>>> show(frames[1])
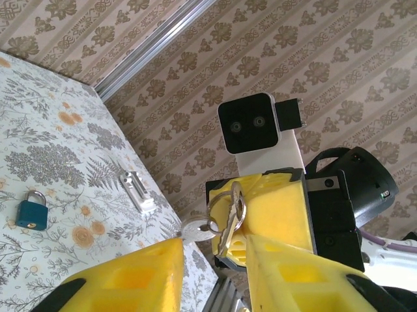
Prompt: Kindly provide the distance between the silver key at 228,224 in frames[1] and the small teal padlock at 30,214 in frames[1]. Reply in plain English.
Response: From the silver key at 228,224 in frames[1] to the small teal padlock at 30,214 in frames[1] it is 35.5 centimeters.

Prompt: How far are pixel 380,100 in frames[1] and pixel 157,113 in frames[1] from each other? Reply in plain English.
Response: The estimated distance from pixel 157,113 in frames[1] to pixel 380,100 in frames[1] is 64.8 centimeters.

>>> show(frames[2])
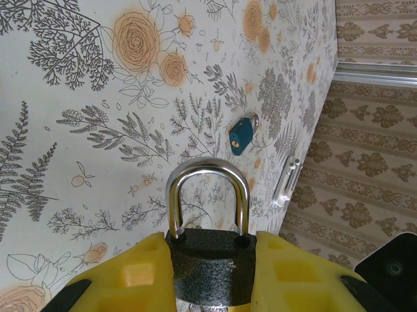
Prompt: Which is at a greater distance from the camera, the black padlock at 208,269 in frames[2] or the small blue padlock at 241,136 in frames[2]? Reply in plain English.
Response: Of the black padlock at 208,269 in frames[2] and the small blue padlock at 241,136 in frames[2], the more distant from the viewpoint is the small blue padlock.

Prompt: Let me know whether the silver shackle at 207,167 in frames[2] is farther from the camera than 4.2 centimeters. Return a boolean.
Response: true

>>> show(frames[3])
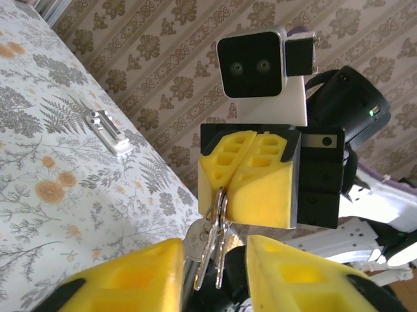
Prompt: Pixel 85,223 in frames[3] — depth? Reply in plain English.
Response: The camera's distance to pixel 85,223 in frames[3] comes out to 38.4 centimeters.

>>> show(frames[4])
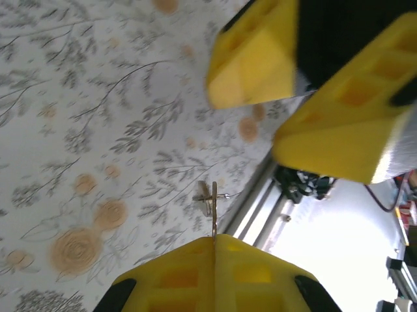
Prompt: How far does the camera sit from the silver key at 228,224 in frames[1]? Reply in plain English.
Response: The distance from the camera to the silver key at 228,224 in frames[1] is 11.0 centimeters.

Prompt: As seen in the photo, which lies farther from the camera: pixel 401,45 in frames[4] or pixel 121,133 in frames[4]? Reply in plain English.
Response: Of pixel 401,45 in frames[4] and pixel 121,133 in frames[4], the more remote from the camera is pixel 121,133 in frames[4].

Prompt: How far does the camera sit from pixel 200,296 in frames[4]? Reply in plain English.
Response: The scene depth at pixel 200,296 in frames[4] is 5.6 centimeters.

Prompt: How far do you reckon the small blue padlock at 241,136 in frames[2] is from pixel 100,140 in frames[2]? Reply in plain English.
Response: The vector from the small blue padlock at 241,136 in frames[2] to pixel 100,140 in frames[2] has a length of 18.5 centimeters.

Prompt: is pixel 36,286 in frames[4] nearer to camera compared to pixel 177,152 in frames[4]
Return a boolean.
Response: true

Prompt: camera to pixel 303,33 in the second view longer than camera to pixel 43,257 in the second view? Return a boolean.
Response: true

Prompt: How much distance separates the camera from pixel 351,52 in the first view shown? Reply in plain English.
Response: Measured from the camera, pixel 351,52 in the first view shown is 69.1 centimeters away.

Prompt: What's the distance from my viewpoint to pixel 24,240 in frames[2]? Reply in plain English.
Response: The photo places pixel 24,240 in frames[2] at a depth of 15.1 centimeters.

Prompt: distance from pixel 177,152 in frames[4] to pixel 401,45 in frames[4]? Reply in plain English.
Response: The segment joining pixel 177,152 in frames[4] and pixel 401,45 in frames[4] has a length of 23.9 centimeters.

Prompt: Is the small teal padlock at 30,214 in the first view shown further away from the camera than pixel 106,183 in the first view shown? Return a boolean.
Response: false

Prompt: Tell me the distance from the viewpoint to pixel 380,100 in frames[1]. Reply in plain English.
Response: As far as I can tell, pixel 380,100 in frames[1] is 67.2 centimeters from the camera.

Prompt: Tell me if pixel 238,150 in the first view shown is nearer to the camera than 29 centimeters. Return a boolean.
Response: true

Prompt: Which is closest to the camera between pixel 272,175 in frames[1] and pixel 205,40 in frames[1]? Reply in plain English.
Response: Comparing pixel 272,175 in frames[1] and pixel 205,40 in frames[1], the smaller distance from the camera belongs to pixel 272,175 in frames[1].

